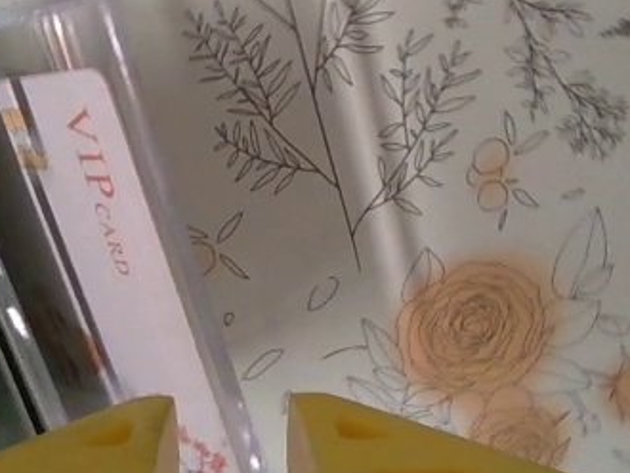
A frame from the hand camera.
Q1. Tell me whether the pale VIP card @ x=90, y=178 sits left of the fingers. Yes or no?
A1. Yes

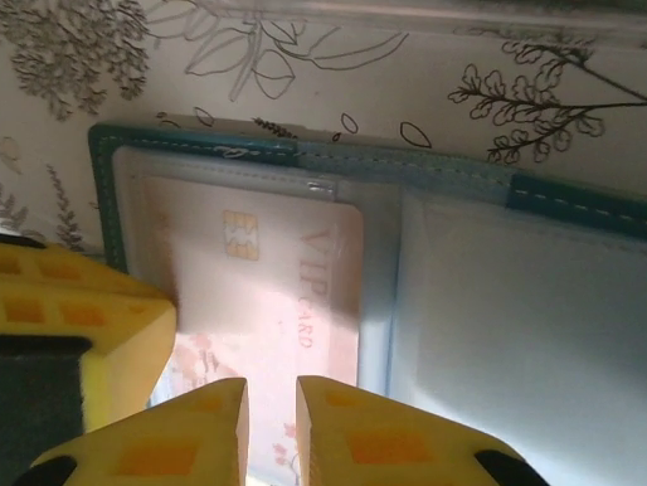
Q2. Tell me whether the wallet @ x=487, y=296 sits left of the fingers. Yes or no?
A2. No

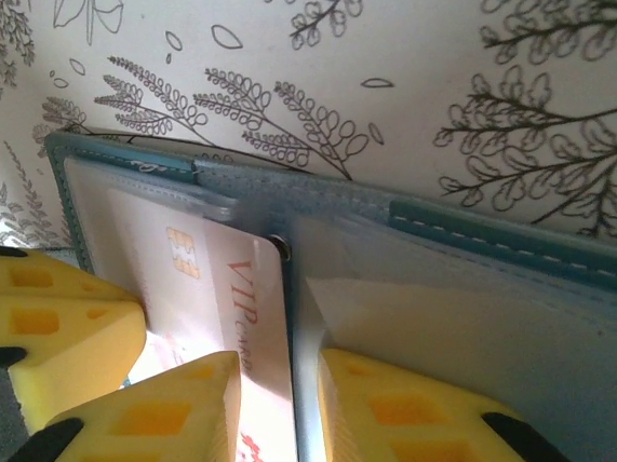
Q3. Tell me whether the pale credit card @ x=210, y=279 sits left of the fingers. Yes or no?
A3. Yes

